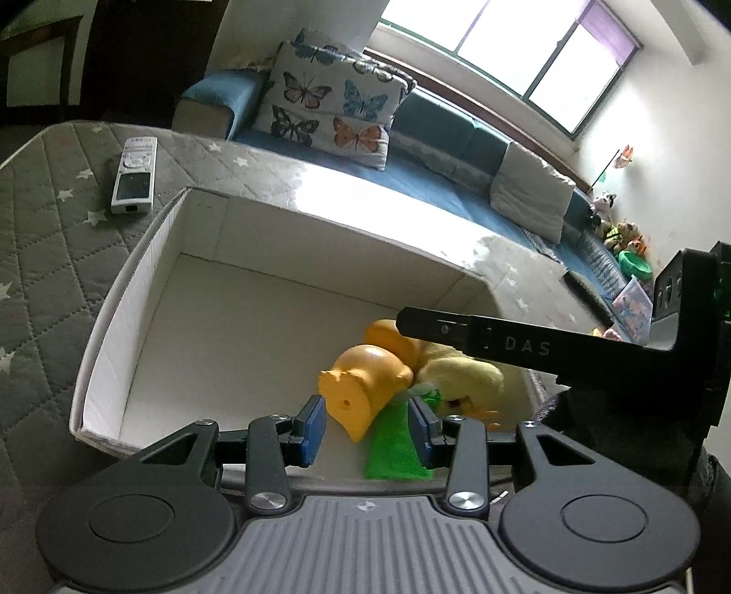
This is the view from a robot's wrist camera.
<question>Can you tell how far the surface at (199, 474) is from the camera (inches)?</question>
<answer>approximately 2.5 inches</answer>
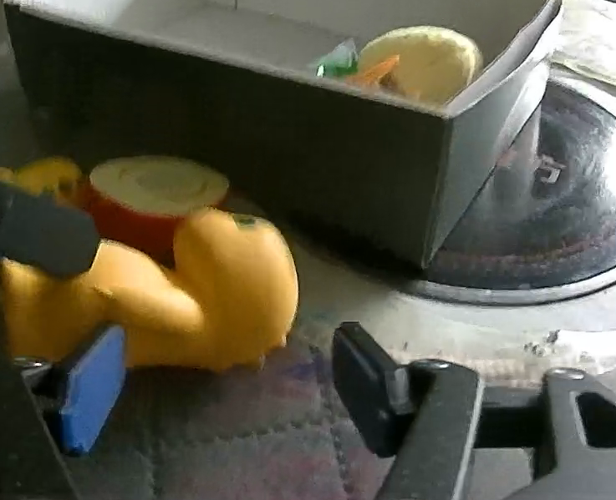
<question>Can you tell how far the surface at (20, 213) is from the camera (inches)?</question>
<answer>approximately 5.7 inches</answer>
